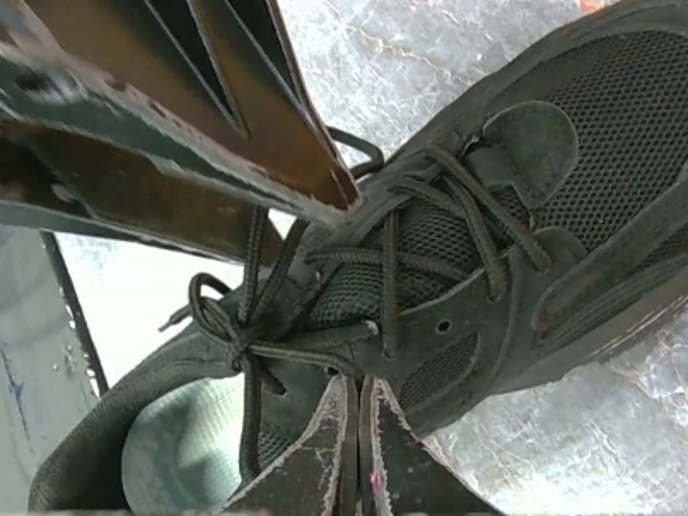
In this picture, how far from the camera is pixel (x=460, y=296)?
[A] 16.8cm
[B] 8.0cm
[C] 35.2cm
A

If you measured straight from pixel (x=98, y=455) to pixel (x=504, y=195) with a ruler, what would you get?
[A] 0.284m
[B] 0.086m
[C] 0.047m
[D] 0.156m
D

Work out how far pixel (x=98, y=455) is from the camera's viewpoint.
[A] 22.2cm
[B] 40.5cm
A

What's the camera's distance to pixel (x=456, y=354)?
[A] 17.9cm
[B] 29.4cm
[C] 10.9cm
A

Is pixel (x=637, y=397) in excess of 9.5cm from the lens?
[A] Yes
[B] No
A

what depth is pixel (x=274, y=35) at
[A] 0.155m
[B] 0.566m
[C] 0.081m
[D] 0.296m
A

